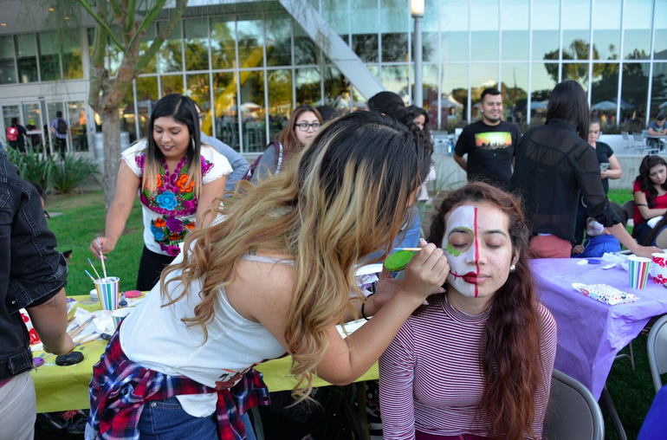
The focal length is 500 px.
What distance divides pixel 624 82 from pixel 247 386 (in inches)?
564

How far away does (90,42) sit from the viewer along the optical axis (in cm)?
1365

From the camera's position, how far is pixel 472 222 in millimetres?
1689

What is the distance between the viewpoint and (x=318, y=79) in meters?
13.1

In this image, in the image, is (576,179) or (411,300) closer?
(411,300)

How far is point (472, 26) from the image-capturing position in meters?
12.6

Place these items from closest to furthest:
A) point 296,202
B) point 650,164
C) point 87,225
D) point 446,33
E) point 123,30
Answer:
1. point 296,202
2. point 650,164
3. point 123,30
4. point 87,225
5. point 446,33

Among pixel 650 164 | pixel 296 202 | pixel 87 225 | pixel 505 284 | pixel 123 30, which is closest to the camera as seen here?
pixel 296 202

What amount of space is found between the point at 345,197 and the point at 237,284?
0.98ft

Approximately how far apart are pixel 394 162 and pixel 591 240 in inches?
133

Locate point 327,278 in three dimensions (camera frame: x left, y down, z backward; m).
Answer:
(0.01, 0.13, -1.09)

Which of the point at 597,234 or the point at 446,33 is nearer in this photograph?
the point at 597,234

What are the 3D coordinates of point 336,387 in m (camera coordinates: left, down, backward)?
(-0.02, 0.86, -2.58)

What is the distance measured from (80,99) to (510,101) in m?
12.1

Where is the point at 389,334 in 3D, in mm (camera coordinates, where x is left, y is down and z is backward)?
(-134, 276, -1203)

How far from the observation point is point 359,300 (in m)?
1.50

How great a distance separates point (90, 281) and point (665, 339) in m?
5.09

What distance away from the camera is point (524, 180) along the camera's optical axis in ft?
10.6

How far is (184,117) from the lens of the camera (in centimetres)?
257

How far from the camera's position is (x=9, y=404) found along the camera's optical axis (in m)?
1.25

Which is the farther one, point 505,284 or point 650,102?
point 650,102

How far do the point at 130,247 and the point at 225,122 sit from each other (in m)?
7.53

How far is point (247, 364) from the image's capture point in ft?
4.06
